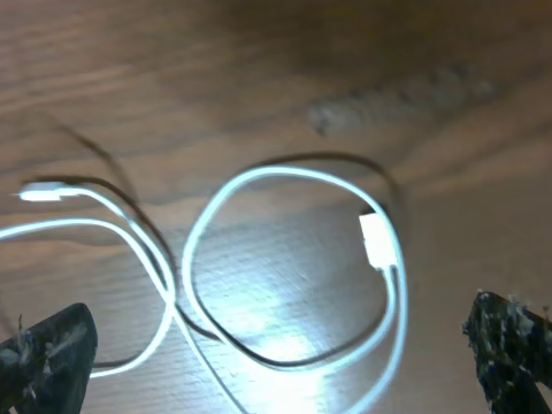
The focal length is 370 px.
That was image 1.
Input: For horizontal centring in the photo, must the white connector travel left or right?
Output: Left
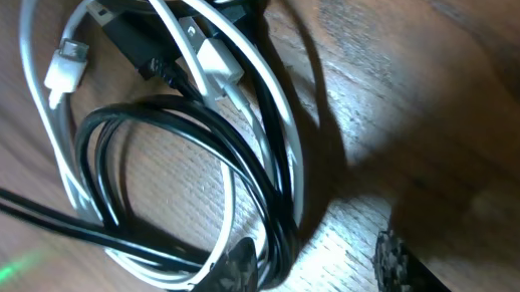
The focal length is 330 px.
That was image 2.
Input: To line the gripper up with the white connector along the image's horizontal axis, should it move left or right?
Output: Left
